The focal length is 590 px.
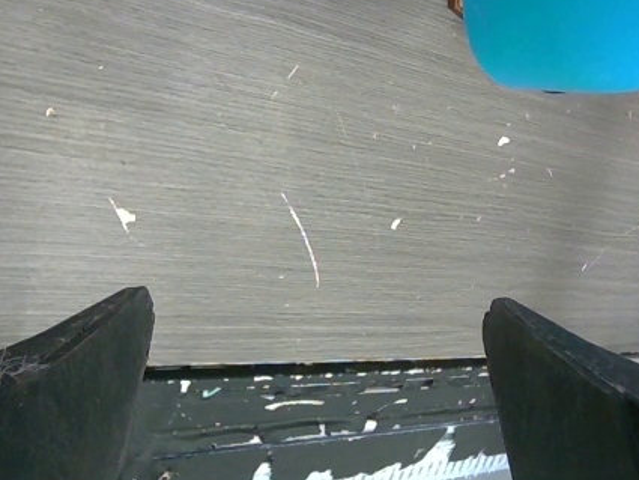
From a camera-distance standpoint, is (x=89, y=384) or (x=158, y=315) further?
(x=158, y=315)

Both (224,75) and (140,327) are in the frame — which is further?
(224,75)

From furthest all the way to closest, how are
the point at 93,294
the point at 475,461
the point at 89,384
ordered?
the point at 475,461
the point at 93,294
the point at 89,384

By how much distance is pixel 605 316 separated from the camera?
1.975 feet

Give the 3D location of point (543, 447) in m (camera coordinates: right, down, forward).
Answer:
(0.042, 0.039, 0.109)

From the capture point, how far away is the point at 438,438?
546 mm

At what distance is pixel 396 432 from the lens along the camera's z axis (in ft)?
1.691

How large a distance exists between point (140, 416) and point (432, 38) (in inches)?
12.32

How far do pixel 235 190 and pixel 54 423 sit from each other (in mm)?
270

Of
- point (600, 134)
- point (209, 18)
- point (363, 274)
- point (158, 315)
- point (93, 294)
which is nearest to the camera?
point (209, 18)

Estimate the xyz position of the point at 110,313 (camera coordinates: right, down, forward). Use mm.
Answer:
(-43, 15, 123)

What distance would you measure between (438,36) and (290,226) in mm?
157

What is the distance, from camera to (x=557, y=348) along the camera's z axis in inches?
4.11

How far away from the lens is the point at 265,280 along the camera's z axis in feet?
1.298

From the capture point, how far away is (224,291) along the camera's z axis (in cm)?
38.5

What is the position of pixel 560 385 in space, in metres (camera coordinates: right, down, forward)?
(0.042, 0.025, 0.102)

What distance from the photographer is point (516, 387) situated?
12.4 cm

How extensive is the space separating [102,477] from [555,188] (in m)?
0.454

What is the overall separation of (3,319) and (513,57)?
0.965ft

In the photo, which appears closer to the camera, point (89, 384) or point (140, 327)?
point (89, 384)

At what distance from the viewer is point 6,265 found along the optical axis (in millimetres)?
316

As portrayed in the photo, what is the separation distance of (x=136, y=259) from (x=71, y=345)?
0.833 ft

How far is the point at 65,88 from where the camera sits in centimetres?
29.6
